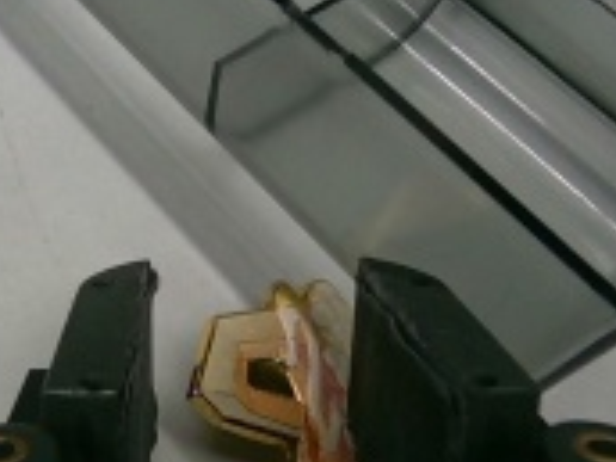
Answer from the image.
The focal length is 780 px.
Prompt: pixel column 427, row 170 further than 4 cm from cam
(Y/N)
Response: Y

